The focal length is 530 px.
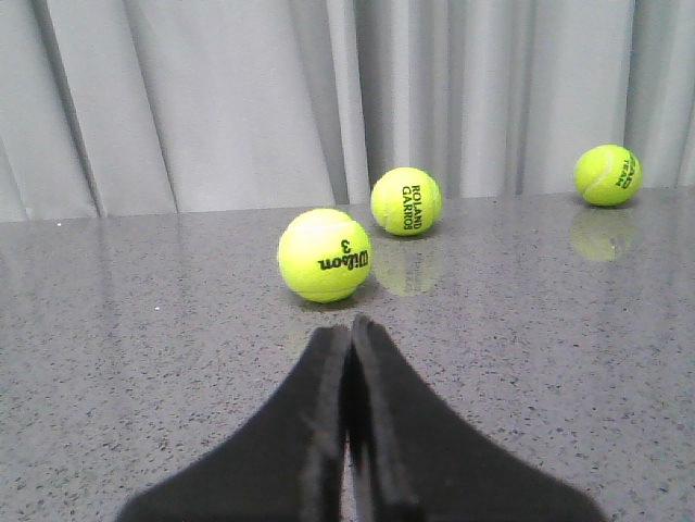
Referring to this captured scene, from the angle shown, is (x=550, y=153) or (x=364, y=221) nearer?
(x=364, y=221)

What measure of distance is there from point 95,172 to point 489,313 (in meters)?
0.507

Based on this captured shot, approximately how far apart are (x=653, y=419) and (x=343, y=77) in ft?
1.581

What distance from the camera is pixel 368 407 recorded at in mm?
87

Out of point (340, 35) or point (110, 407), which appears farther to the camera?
point (340, 35)

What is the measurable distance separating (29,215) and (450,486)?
2.414 feet

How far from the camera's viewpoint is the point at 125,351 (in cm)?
34.6

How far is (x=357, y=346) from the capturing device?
0.357ft

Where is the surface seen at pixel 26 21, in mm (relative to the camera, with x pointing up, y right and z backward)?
(236, -352, -586)

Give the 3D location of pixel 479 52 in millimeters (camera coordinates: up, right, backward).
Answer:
(212, 151, -618)

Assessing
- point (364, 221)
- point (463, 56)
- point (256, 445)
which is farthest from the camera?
point (463, 56)

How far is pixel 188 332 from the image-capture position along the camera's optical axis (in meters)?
0.366

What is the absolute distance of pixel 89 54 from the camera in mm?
598

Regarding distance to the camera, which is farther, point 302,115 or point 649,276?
point 302,115

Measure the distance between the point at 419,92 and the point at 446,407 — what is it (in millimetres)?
594

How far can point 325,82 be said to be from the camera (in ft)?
2.098

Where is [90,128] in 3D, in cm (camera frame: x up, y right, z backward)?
(12.6, -30.1, -62.6)

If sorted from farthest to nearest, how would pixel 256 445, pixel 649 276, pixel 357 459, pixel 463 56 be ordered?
pixel 463 56, pixel 649 276, pixel 357 459, pixel 256 445

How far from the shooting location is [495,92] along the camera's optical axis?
632 mm

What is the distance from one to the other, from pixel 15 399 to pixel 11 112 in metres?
0.441

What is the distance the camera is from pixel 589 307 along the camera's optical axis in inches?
14.40

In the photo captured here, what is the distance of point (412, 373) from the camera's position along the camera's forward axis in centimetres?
9.5

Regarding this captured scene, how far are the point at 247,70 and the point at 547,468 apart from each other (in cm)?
52.6
